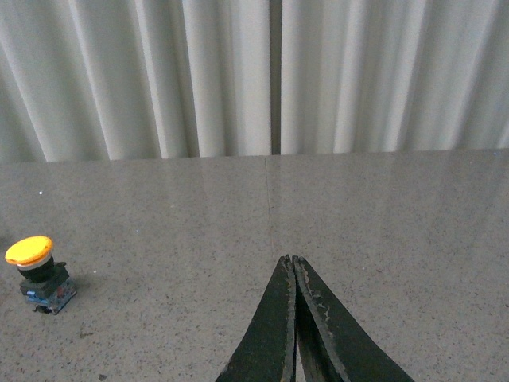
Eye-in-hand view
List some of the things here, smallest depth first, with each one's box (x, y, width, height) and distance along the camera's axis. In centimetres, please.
1. yellow and black device: [6, 236, 70, 78]; 32.2 cm
2. white curtain: [0, 0, 509, 162]; 65.9 cm

